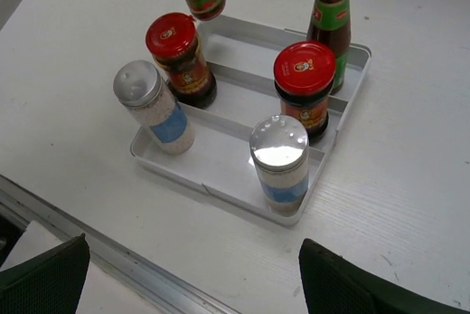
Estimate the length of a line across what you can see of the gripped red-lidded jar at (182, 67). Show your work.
Real size ≈ 13.4 cm
Opposite edges: (164, 16), (197, 106)
Apparent size = √((197 − 164)² + (106 − 16)²) = 96 px
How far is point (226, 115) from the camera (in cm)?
54.5
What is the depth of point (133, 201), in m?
0.549
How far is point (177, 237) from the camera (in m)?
0.512
